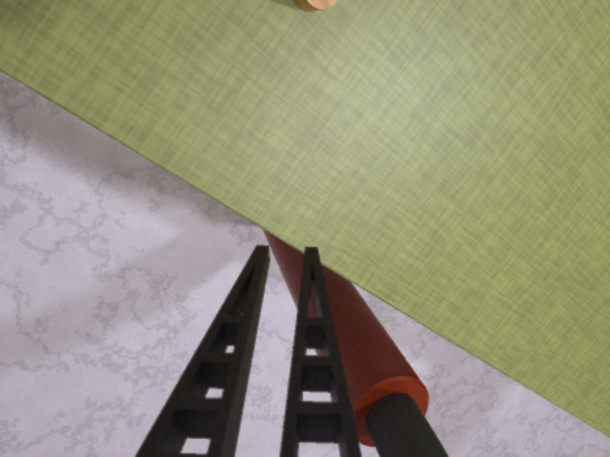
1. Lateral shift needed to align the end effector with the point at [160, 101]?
11.7 cm to the left
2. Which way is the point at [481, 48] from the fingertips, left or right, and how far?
12.6 cm to the right
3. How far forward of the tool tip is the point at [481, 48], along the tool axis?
Around 31.0 cm
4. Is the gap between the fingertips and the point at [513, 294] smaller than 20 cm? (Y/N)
N
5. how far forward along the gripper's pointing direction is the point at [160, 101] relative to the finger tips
Around 22.0 cm
